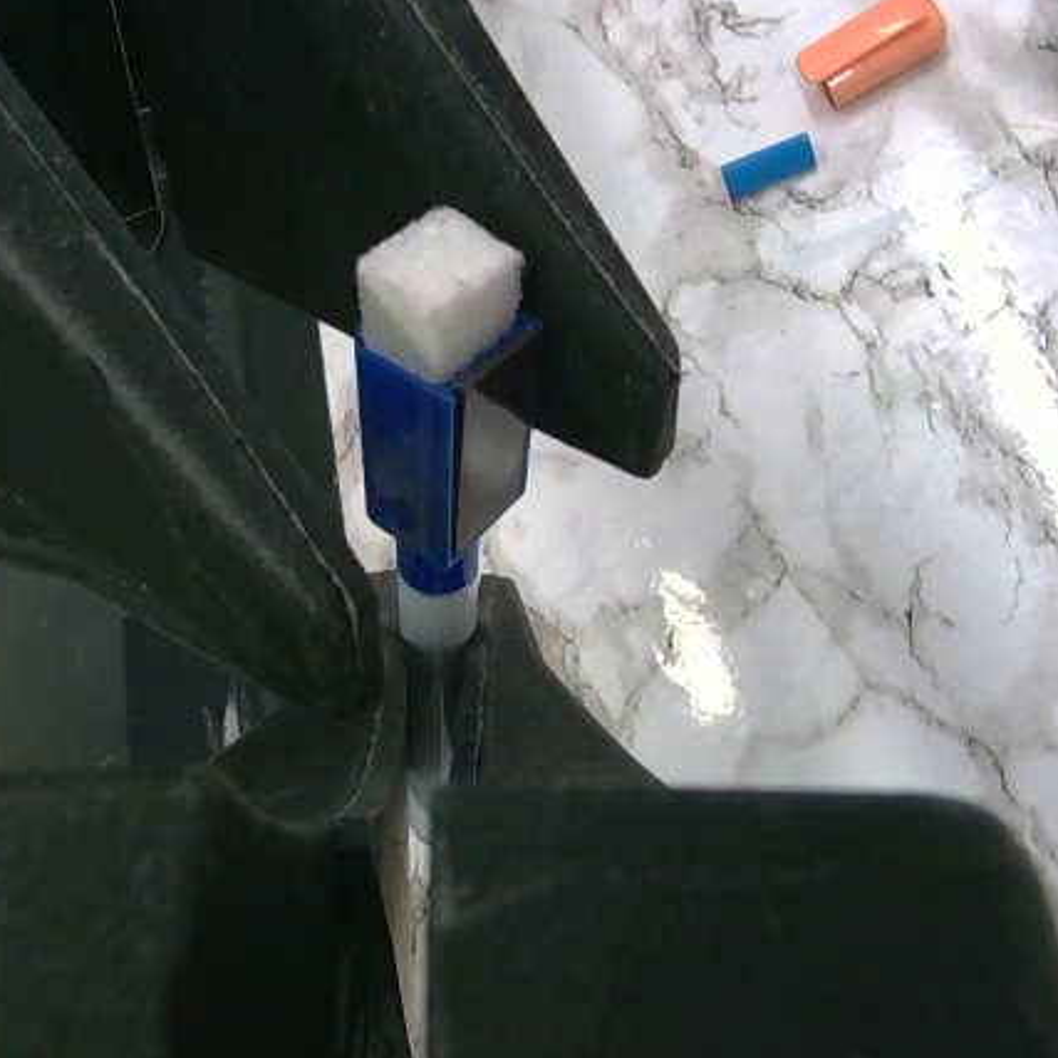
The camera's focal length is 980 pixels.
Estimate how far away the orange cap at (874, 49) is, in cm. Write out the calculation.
Actual size ≈ 2.3 cm
Edge pixels: (856, 18), (891, 78)
Size in pixels = √((891 − 856)² + (78 − 18)²) = 69 px
Distance from the camera = focal length × actual size / size in pixels = 980 × 2.3 / 69 = 32.7 cm
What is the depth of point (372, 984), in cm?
6.4
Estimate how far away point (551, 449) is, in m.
0.352
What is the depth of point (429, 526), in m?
0.098
